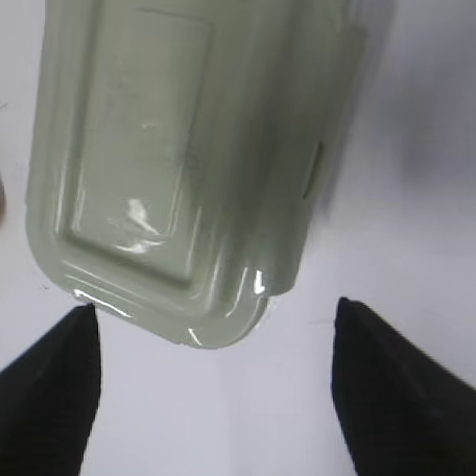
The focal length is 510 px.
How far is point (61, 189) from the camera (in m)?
0.183
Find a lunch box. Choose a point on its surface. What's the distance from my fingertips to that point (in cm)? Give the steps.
Where the fingertips would meet: pixel (214, 338), depth ≈ 12.1 cm
Lunch box: pixel (187, 157), depth ≈ 16.0 cm
Forward = object depth − fingertip depth = 16.0 − 12.1 = 3.9 cm
Right of the fingertips ≈ -0.9 cm
Down from the fingertips ≈ -4.9 cm
Straight-line distance = √(forward² + right² + down²) = √(3.9² + (-0.9)² + (-4.9)²) = 6.3 cm
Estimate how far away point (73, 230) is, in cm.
18.5
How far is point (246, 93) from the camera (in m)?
0.148
